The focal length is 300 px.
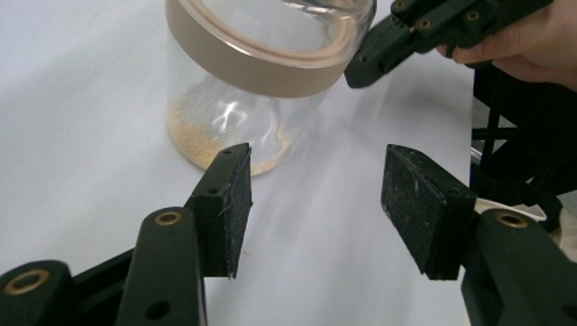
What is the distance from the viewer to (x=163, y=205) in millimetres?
155

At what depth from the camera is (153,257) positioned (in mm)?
56

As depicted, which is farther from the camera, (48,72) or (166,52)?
(166,52)

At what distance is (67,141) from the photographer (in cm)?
15.3

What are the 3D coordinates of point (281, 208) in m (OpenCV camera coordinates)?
(-0.005, 0.027, 0.177)

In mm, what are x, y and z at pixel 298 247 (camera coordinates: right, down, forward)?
(6, 48, 169)

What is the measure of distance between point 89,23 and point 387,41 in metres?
0.190

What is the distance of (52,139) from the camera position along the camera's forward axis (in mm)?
151

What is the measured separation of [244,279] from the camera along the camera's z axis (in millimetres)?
151

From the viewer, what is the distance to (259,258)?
158 millimetres

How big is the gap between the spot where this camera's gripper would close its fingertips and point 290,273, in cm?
7.7

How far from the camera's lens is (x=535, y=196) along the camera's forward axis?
0.290 m

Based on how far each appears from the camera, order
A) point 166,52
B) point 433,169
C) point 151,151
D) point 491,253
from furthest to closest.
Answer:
point 166,52 → point 151,151 → point 433,169 → point 491,253

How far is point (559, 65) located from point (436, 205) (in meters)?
0.219

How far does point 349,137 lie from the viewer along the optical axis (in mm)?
223

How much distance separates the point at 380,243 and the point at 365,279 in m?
0.026

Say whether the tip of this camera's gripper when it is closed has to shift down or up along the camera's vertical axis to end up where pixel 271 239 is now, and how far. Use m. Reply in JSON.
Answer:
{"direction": "down", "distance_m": 0.041}

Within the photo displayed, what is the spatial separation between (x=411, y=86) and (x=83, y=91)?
262 millimetres

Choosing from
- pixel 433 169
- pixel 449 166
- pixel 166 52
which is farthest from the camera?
pixel 449 166

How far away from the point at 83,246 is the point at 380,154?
19.3 cm

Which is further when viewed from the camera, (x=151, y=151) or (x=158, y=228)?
(x=151, y=151)

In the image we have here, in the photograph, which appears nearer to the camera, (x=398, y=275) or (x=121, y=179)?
(x=121, y=179)

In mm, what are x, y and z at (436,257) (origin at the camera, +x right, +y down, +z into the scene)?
(38, 25, 77)

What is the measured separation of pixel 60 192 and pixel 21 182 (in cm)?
1.7

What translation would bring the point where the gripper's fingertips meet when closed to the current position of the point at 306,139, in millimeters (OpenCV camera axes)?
(3, -19, 97)

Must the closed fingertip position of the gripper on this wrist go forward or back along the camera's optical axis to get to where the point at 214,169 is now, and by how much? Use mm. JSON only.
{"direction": "back", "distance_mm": 24}

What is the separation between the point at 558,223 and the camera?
10.67 inches
